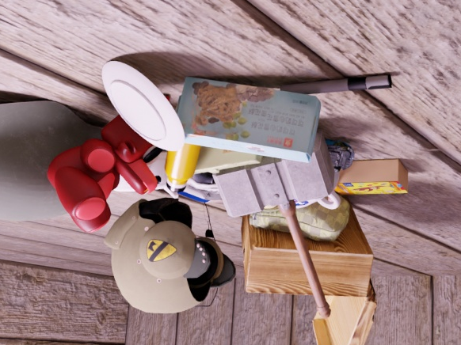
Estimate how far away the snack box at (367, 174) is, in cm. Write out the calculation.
Opposite edges: (339, 177), (408, 176)
True size parallel to the image plane ≈ 12.3 cm
Size in the image = √((408 - 339)² + (177 - 176)²) = 69 px
Focal length ≈ 730 px
Distance = focal length · true size / size in the image = 730 · 12.3 / 69 = 130.1 cm
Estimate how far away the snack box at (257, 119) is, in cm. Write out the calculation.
Opposite edges: (177, 106), (317, 129)
True size parallel to the image plane ≈ 17.6 cm
Size in the image = √((317 - 177)² + (129 - 106)²) = 142 px
Distance = focal length · true size / size in the image = 730 · 17.6 / 142 = 90.5 cm
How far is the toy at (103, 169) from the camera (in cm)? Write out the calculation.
Opposite edges: (64, 209), (154, 145)
True size parallel to the image plane ≈ 15.3 cm
Size in the image = √((154 - 64)² + (209 - 145)²) = 110 px
Distance = focal length · true size / size in the image = 730 · 15.3 / 110 = 101.5 cm
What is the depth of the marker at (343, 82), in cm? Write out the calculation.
Opposite edges: (281, 89), (391, 80)
True size parallel to the image plane ≈ 13.5 cm
Size in the image = √((391 - 281)² + (89 - 80)²) = 110 px
Distance = focal length · true size / size in the image = 730 · 13.5 / 110 = 89.6 cm
